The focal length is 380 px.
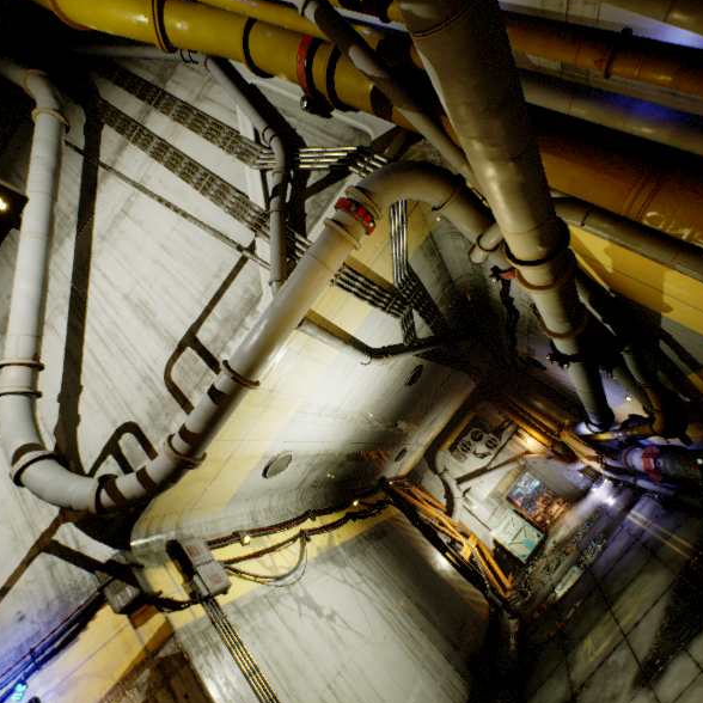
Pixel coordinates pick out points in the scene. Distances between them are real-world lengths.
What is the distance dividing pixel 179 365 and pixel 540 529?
792 inches

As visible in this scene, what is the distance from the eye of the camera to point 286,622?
7197 mm

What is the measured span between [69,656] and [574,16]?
972cm

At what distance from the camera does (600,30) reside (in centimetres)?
306

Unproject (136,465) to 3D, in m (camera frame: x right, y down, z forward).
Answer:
(-3.71, 1.98, 6.63)

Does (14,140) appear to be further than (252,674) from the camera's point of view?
Yes

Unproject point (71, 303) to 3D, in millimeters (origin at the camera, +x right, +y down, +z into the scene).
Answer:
(-6185, -1064, 8517)

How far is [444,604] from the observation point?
11.6m

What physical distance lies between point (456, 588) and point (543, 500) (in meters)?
17.0

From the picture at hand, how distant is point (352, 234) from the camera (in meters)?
5.33

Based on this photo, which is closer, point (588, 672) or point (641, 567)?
point (588, 672)

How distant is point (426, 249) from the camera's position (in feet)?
27.0

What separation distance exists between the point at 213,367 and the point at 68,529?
380 cm

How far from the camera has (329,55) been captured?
548 centimetres

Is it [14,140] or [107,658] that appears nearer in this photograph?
[107,658]

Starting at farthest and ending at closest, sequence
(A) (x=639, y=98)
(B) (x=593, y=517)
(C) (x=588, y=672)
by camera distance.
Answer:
(B) (x=593, y=517)
(C) (x=588, y=672)
(A) (x=639, y=98)

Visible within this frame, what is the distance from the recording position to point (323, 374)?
323 inches

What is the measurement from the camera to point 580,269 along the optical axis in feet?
18.7

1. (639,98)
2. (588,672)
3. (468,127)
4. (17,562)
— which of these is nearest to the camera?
(468,127)

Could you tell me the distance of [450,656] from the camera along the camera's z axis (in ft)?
31.3

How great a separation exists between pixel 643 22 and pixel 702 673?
24.3ft

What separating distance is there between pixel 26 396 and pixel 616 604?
40.3ft

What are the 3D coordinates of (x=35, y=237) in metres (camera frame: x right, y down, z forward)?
(-6.06, -2.19, 7.42)
